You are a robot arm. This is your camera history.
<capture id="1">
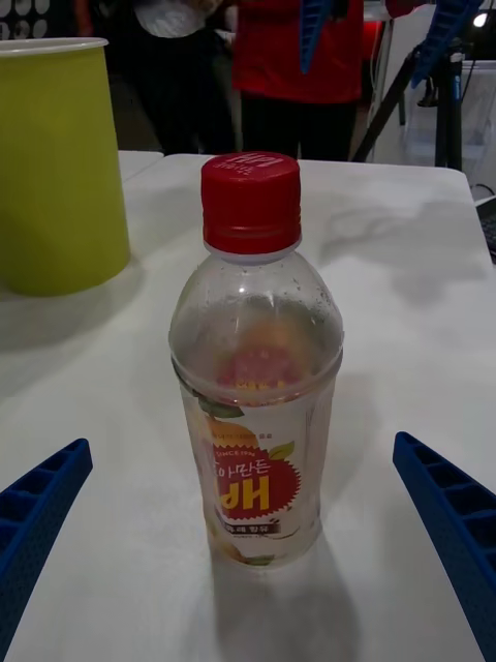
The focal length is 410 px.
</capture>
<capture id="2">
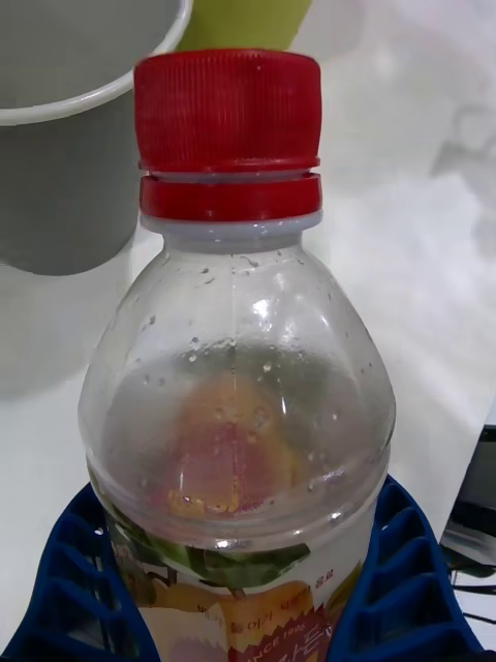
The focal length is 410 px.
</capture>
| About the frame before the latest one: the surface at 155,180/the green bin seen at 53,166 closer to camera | the green bin seen at 53,166 |
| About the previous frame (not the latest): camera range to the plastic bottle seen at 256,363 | 5.3 inches |
